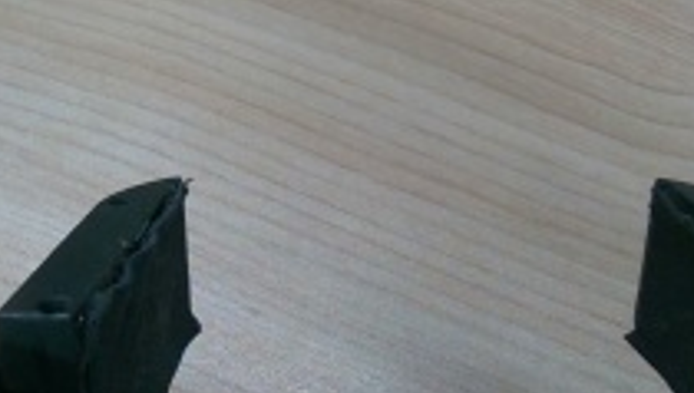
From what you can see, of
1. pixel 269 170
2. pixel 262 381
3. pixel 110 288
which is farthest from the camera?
pixel 269 170

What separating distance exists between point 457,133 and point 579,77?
36mm

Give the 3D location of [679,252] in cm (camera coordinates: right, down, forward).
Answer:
(4.1, 0.7, 8.9)

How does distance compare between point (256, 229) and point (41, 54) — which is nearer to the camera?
point (256, 229)

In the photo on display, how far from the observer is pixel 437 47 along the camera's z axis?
0.180 metres

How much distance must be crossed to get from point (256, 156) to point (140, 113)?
3.0 cm

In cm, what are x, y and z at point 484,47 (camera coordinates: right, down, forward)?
(3.5, -3.8, 18.1)

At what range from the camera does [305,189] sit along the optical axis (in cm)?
16.0

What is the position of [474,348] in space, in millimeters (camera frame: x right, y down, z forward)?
(25, 30, 144)

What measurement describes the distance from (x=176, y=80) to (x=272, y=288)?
2.31 inches

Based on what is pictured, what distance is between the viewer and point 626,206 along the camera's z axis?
0.528 ft

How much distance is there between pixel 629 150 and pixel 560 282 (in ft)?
0.130

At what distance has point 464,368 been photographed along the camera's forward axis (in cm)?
14.2

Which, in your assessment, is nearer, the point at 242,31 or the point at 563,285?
the point at 563,285

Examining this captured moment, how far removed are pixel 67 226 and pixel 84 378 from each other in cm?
9.3

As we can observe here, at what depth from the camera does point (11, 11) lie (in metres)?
0.181

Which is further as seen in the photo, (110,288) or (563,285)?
(563,285)

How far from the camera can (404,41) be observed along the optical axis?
0.181 metres

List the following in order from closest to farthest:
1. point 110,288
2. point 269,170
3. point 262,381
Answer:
point 110,288
point 262,381
point 269,170

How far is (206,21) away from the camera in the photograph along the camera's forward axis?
182 millimetres

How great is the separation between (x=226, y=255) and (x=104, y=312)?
0.081 metres

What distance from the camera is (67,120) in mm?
166

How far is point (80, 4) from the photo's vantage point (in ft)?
0.600
